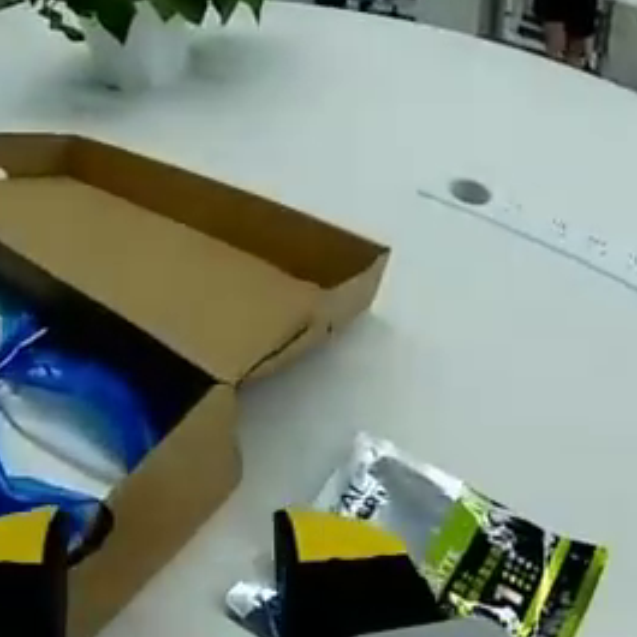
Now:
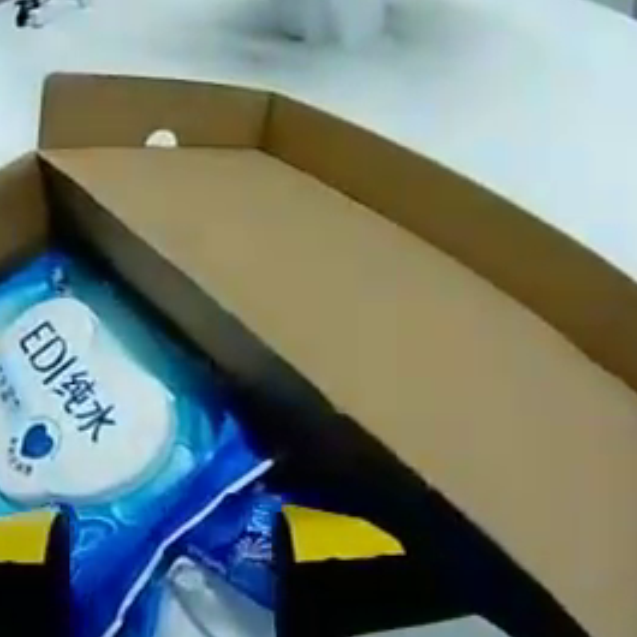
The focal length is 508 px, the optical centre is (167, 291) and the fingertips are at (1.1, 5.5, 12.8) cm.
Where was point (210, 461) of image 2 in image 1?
[14, 335]
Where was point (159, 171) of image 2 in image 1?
out of view
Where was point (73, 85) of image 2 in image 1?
out of view
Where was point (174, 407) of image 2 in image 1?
out of view
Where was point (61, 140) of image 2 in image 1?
out of view
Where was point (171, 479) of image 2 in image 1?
out of view
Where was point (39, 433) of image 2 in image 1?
out of view
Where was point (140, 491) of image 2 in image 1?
out of view
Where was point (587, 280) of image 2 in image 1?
[273, 222]
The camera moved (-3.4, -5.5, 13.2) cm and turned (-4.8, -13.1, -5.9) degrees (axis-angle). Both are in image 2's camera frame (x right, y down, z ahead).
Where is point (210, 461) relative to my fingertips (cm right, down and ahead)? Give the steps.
Match in image 1: (14, 335)
Lens distortion: small
Without the rotation = (14, 335) rotated by (4.8, 13.1, 5.9) degrees = (133, 282)
Disparity in y = 282 − 461 = -179 px
Pixels from centre = 282 − 291 = -9 px
Depth = (focal length × move down − pixels from centre × move ahead) / disparity = (508 × (-5.5) − (-9) × 13.2) / (-179) = (-2794 − (-118.8)) / (-179) = -2675.2 / (-179) = 14.9 cm
Right of the camera ≈ 1.3 cm
Down from the camera ≈ 5.2 cm
Offset = (right, down, depth) − fingertips = (1.3, 5.2, 14.9) − (1.1, 5.5, 12.8) = (0.2, -0.3, 2.1) cm
Between the fingers? no
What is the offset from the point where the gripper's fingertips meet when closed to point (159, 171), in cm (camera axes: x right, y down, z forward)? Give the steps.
Match in image 1: out of view, so can't triangulate
Estimated depth ≈ 23.2 cm
Right of the camera = (x − centre x) × depth / focal length = (159 − 167) × 23.2 / 508 = -0.4 cm
Down from the camera = (y − centre y) × depth / focal length = (171 − 291) × 23.2 / 508 = -5.5 cm
Offset = (right, down, depth) − fingertips = (-0.4, -5.5, 23.2) − (1.1, 5.5, 12.8) = (-1.5, -11.0, 10.4) cm
Between the fingers? no
